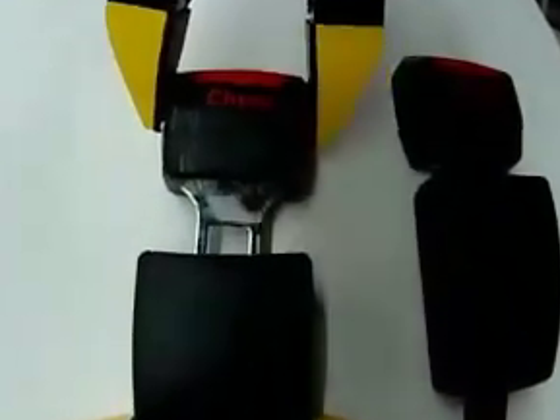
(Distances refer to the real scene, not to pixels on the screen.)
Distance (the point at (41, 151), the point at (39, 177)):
1.2 centimeters
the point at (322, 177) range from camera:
15.5 centimeters
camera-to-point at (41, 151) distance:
14.9 centimeters
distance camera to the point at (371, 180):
15.7 centimeters
